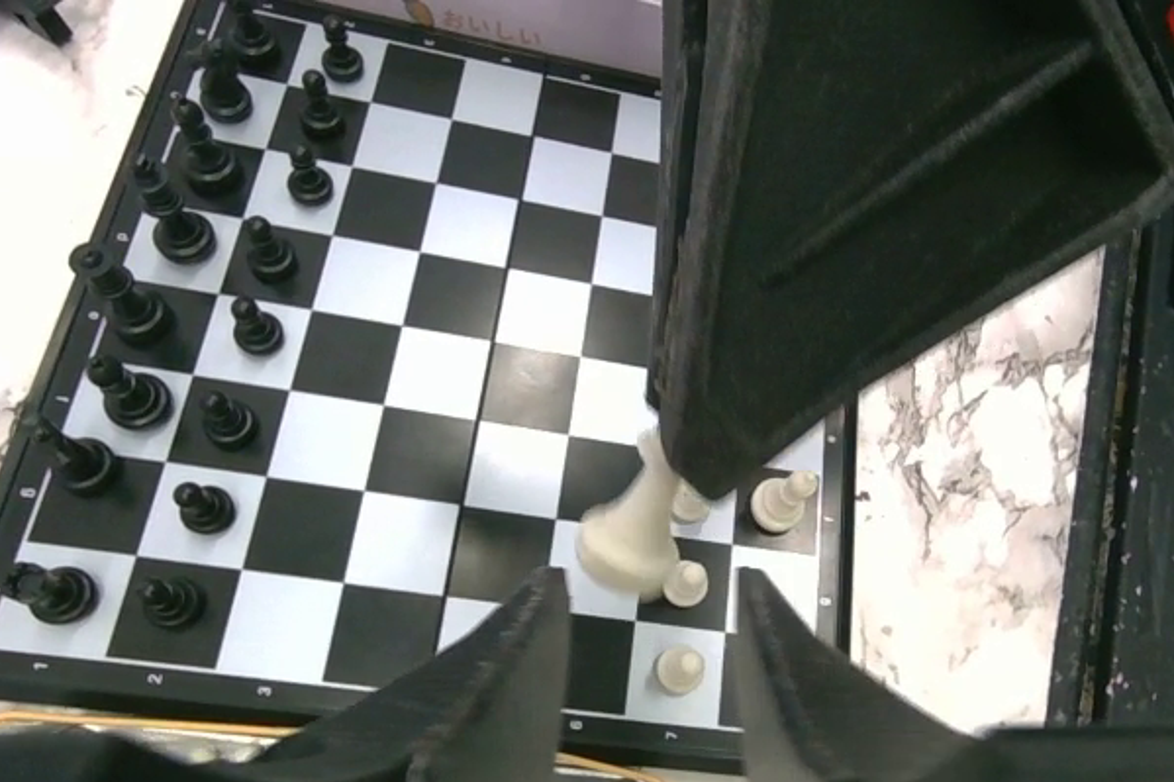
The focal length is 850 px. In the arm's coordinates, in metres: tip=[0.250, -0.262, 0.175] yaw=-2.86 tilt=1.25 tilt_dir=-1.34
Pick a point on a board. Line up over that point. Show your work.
Board: pixel (443, 396)
Spot straight below the gripper: (650, 587)
Gap right in the picture ~ -0.057 m
Gap up in the picture ~ 0.101 m
Picture right, in the arm's axes = (cos(yaw), sin(yaw)) = (cos(-2.86), sin(-2.86)) = (-0.961, -0.278)
Picture up, in the arm's axes = (-sin(yaw), cos(yaw)) = (0.278, -0.961)
Move = gap right * picture right + gap up * picture up = -0.057 * (-0.961, -0.278) + 0.101 * (0.278, -0.961) = (0.083, -0.081) m
Goal = tip + move = (0.250, -0.262) + (0.083, -0.081) = (0.333, -0.343) m
Distance to move = sqrt(0.083**2 + (-0.081)**2) = 0.116 m
Already lined up (within 0.02 m)? 0.116 >= 0.02, so no
